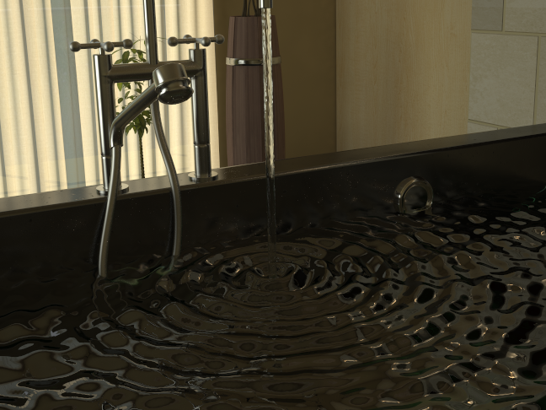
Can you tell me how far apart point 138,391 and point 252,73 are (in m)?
2.13

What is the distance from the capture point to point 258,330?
993mm

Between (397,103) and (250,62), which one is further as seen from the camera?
(397,103)

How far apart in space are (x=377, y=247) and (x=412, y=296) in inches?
8.8

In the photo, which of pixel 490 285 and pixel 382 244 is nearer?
pixel 490 285

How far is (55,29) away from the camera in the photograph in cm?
320

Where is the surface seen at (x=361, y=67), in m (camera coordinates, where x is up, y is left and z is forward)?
(0.69, -0.45, 3.71)

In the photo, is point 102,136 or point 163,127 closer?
point 102,136

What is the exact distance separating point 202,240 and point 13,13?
2208mm

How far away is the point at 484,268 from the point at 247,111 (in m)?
1.82

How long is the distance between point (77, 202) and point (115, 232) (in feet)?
0.26

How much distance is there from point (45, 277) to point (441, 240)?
0.67 m

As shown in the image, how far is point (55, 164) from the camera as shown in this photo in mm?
3344

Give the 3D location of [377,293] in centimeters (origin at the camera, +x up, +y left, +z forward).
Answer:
(-13, -15, 109)

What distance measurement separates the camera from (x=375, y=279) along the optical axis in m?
1.16

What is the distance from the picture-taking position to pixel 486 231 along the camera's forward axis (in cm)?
135

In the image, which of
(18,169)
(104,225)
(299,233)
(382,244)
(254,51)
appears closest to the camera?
(104,225)

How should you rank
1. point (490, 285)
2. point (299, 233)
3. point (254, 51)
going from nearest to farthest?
point (490, 285) < point (299, 233) < point (254, 51)

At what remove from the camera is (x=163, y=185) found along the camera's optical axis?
4.21 feet

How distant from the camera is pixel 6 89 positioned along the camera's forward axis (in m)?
3.16

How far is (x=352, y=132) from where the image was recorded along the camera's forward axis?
388 cm

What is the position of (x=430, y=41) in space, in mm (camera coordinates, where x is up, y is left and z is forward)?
(710, -684, 3211)

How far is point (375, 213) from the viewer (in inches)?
57.9
